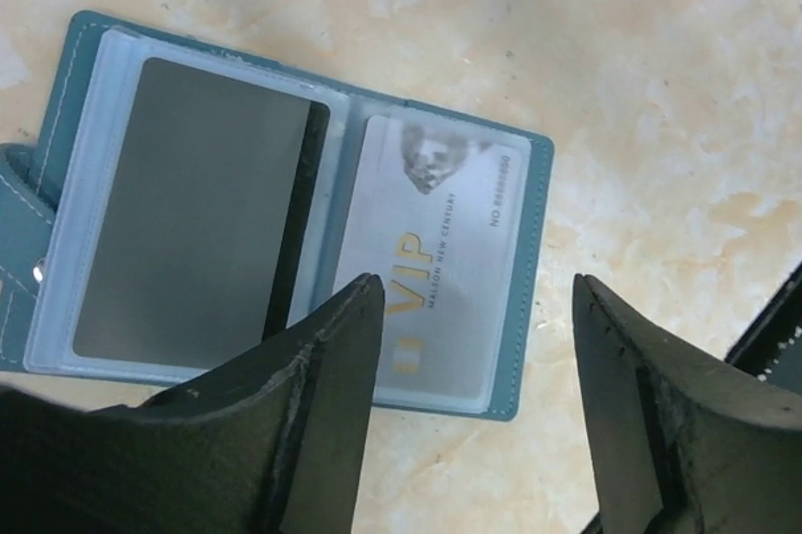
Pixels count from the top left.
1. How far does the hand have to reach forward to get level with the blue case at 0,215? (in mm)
About 14mm, forward only.
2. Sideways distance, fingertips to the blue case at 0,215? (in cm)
For the blue case at 0,215: 12.4cm to the left.
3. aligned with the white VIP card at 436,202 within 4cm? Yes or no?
yes
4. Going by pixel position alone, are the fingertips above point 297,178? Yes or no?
No.
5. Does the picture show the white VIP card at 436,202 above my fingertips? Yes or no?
Yes.
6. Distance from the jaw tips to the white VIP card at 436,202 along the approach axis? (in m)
Estimated 0.045m.
